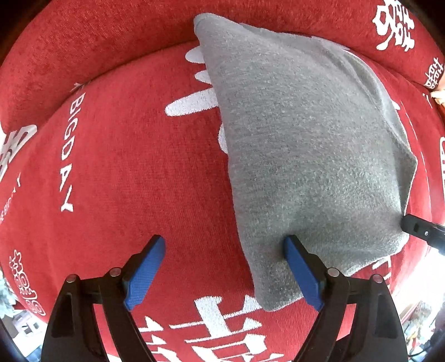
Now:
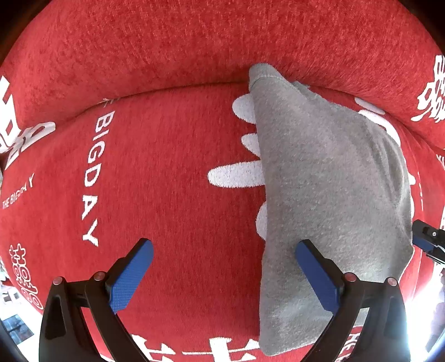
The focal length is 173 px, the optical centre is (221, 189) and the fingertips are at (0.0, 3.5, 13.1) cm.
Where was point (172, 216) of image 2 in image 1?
[133, 155]
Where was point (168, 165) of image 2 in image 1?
[129, 114]
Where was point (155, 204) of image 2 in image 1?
[118, 149]
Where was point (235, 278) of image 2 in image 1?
[204, 207]
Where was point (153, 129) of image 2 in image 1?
[116, 93]
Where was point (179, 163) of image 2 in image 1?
[138, 109]
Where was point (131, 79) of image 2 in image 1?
[95, 57]
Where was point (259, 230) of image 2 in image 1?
[223, 147]
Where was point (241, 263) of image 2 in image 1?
[208, 189]
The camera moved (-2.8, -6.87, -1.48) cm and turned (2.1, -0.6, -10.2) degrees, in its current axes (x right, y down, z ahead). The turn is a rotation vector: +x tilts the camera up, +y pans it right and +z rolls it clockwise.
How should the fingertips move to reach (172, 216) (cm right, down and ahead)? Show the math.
In image 1: (133, 155)
Lens distortion: too large to triangulate
Estimated depth ~ 16.7 cm
Right of the camera ~ -4.9 cm
Down from the camera ~ 2.7 cm
Offset = (right, down, depth) - fingertips = (-4.9, 2.7, 16.7) - (0.0, 3.5, 13.1) = (-4.9, -0.8, 3.6) cm
Would closing now pinch that exact spot? no
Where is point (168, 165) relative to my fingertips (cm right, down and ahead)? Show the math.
In image 1: (129, 114)
Lens distortion: too large to triangulate
Estimated depth ~ 17.9 cm
Right of the camera ~ -5.7 cm
Down from the camera ~ -2.6 cm
Offset = (right, down, depth) - fingertips = (-5.7, -2.6, 17.9) - (0.0, 3.5, 13.1) = (-5.7, -6.1, 4.8) cm
Would closing now pinch that exact spot? no
